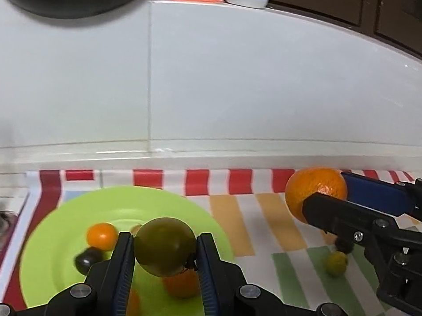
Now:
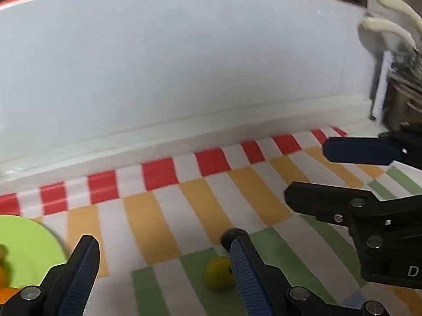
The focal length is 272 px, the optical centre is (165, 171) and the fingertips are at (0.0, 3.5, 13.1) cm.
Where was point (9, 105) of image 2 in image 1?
[182, 92]
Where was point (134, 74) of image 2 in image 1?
[287, 96]
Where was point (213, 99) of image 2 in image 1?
[331, 129]
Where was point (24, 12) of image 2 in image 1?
[214, 14]
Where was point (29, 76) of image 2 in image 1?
[207, 72]
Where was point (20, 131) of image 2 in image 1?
[183, 117]
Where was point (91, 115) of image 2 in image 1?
[246, 119]
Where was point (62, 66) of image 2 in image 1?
[236, 72]
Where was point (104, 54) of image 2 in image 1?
[270, 73]
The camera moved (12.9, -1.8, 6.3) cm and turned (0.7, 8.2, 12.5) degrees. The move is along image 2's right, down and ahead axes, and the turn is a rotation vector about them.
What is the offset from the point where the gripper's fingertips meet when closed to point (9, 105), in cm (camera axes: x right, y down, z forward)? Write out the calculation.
In image 1: (182, 92)
Lens distortion: too large to triangulate
Depth by eye ≈ 26.6 cm
Right of the camera ≈ -17.6 cm
Down from the camera ≈ -7.5 cm
Offset = (right, down, depth) − fingertips = (-17.6, -7.5, 26.6) − (0.0, 3.5, 13.1) = (-17.6, -11.0, 13.5) cm
Between the fingers? no
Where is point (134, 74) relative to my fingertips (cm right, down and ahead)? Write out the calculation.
In image 1: (287, 96)
Lens distortion: too large to triangulate
Depth by eye ≈ 30.0 cm
Right of the camera ≈ -3.5 cm
Down from the camera ≈ -11.3 cm
Offset = (right, down, depth) − fingertips = (-3.5, -11.3, 30.0) − (0.0, 3.5, 13.1) = (-3.5, -14.8, 16.9) cm
Between the fingers? no
